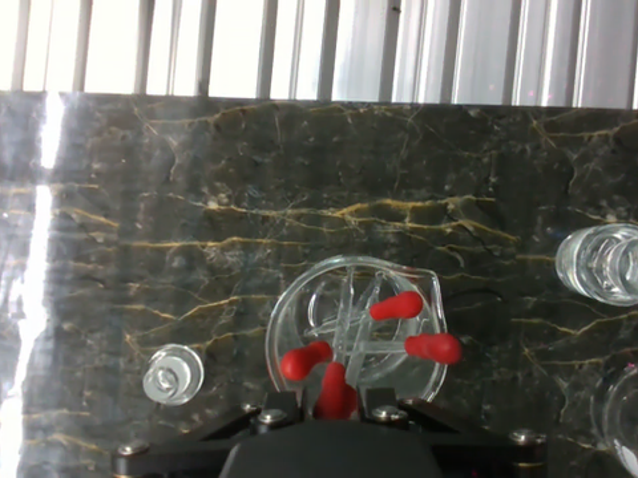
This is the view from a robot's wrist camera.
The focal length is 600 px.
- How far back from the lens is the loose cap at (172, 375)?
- Approx. 15.0 inches
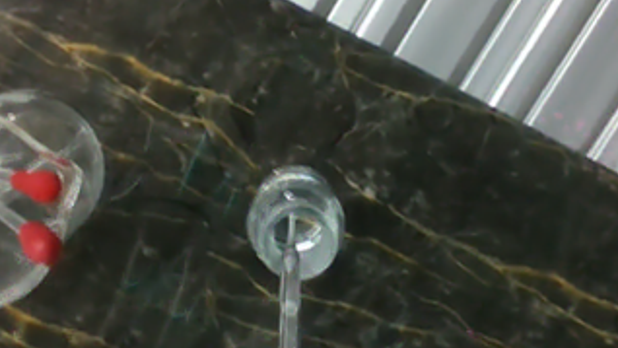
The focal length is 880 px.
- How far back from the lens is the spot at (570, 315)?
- Approx. 19.2 inches
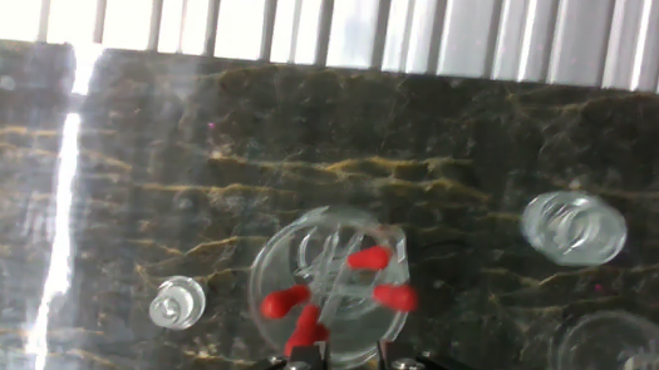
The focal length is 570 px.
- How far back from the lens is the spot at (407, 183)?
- Approx. 15.6 inches
